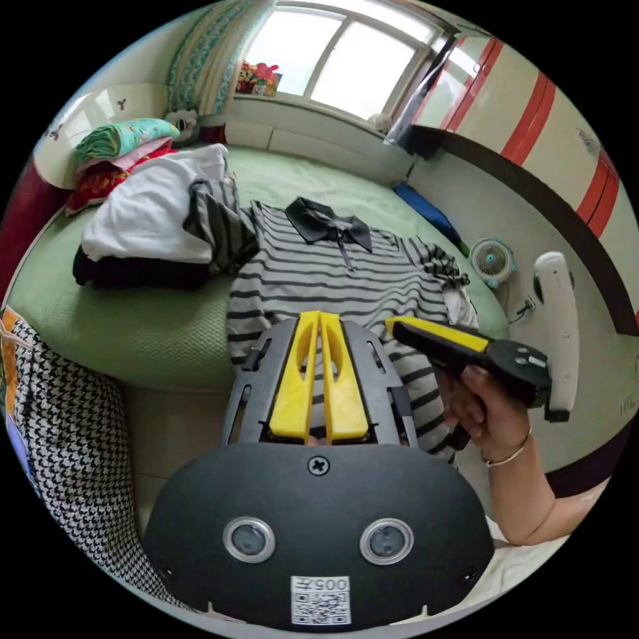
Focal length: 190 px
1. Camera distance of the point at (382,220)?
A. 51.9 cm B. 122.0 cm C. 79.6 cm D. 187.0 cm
C. 79.6 cm
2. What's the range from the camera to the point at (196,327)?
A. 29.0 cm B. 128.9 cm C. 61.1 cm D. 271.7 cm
A. 29.0 cm
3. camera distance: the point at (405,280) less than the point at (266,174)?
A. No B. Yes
B. Yes
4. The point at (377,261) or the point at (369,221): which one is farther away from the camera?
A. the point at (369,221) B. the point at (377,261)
A. the point at (369,221)
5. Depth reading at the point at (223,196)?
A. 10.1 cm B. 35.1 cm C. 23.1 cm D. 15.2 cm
B. 35.1 cm
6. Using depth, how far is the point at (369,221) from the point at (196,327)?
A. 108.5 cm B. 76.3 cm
B. 76.3 cm
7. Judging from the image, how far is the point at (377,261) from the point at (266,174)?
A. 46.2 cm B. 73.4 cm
B. 73.4 cm
